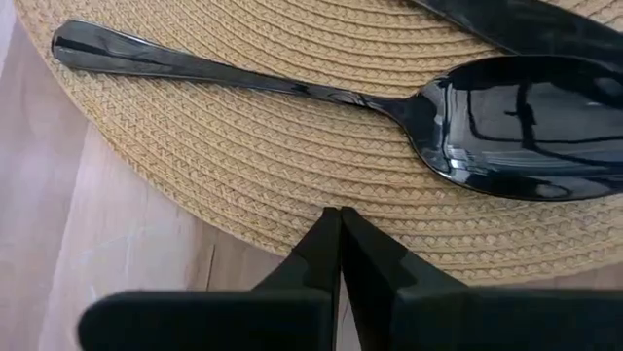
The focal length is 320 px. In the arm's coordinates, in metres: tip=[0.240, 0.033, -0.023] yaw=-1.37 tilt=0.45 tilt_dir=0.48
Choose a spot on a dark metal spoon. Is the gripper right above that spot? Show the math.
Dark metal spoon: at (420, 114)
Where the gripper would land: (339, 230)
Error right in the picture: about 0.027 m
Error up in the picture: about 0.038 m
Picture right, in the arm's axes = (cos(yaw), sin(yaw)) = (cos(-1.37), sin(-1.37)) = (0.199, -0.980)
Picture up, in the arm's axes = (-sin(yaw), cos(yaw)) = (0.980, 0.199)
Move = error right * picture right + error up * picture up = 0.027 * (0.199, -0.980) + 0.038 * (0.980, 0.199) = (0.043, -0.019) m
Goal = tip + move = (0.240, 0.033) + (0.043, -0.019) = (0.283, 0.014) m
Length of the move = sqrt(0.043^2 + (-0.019)^2) = 0.047 m
Lined up (within 0.02 m)? 0.047 >= 0.02, so no
